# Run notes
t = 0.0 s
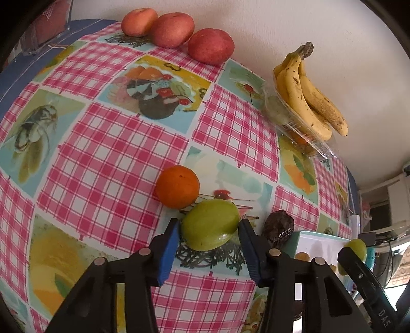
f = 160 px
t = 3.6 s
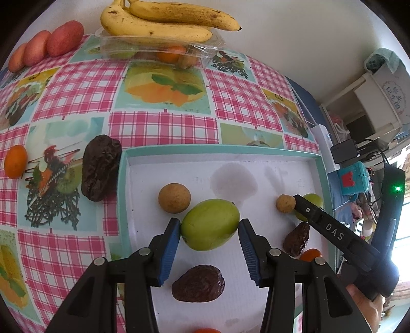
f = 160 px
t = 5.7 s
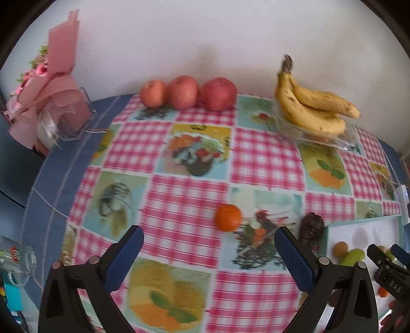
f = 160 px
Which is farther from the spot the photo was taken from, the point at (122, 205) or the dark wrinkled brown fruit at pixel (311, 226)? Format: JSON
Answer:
{"value": "point at (122, 205)"}
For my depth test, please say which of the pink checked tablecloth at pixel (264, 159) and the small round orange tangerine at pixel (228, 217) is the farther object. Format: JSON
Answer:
{"value": "pink checked tablecloth"}
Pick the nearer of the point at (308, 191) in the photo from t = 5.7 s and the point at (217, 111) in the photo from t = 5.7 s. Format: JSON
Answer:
{"value": "point at (308, 191) in the photo from t = 5.7 s"}
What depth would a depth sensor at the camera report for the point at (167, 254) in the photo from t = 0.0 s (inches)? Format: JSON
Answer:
{"value_in": 3.1}
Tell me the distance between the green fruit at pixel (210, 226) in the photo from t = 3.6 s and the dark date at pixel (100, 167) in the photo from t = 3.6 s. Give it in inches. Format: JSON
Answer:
{"value_in": 3.7}
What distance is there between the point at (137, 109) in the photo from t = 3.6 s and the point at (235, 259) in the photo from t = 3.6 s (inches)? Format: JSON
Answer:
{"value_in": 7.5}
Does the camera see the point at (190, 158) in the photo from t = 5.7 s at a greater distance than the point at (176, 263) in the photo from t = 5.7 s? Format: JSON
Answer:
{"value": true}
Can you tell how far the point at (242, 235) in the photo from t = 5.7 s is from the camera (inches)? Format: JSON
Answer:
{"value_in": 7.8}
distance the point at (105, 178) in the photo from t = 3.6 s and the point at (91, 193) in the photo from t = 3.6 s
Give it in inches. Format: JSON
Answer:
{"value_in": 0.7}
